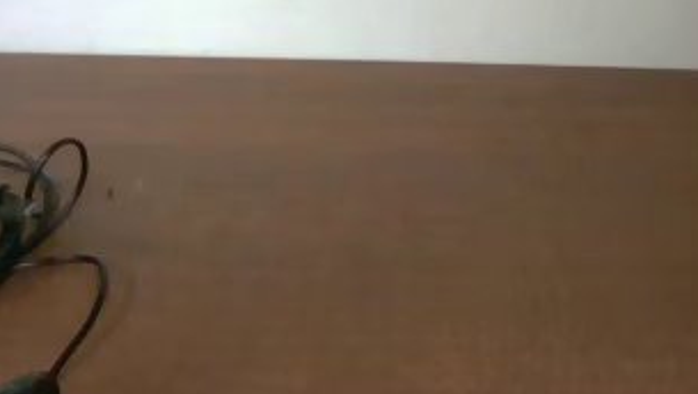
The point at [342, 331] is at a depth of 35.7 cm.
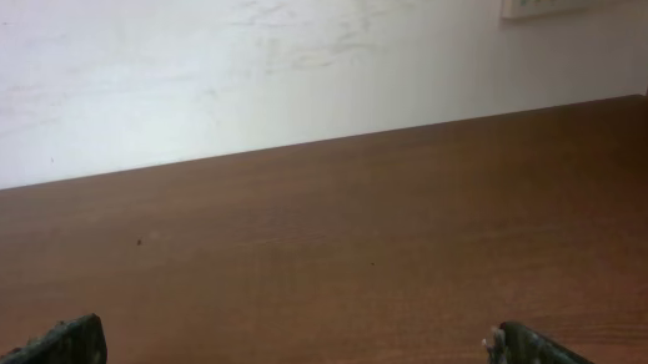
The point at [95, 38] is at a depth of 52.5 cm.
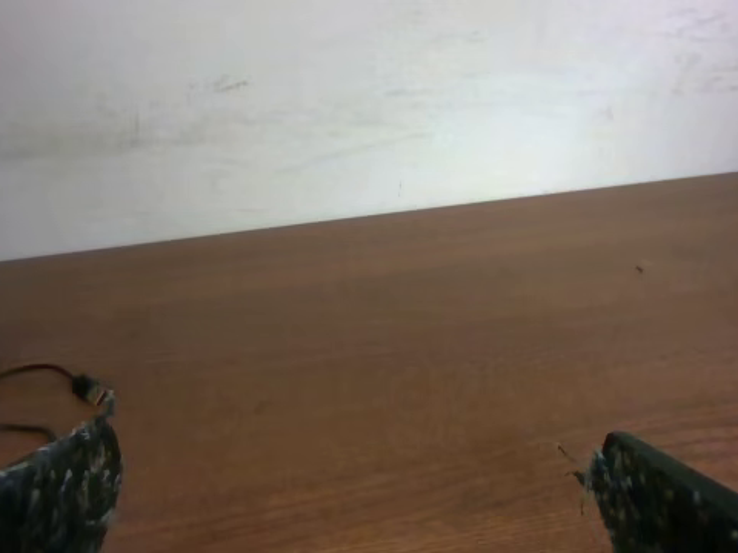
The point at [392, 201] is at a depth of 63.0 cm.
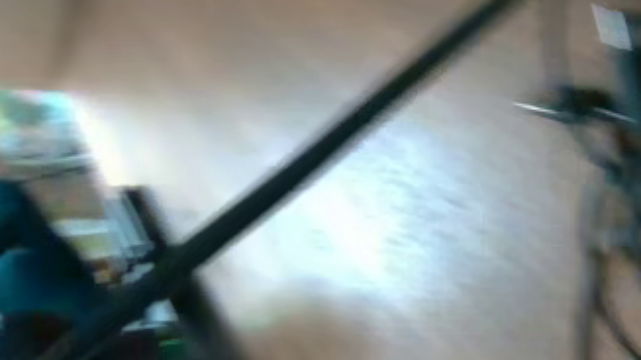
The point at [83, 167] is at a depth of 275.9 cm.
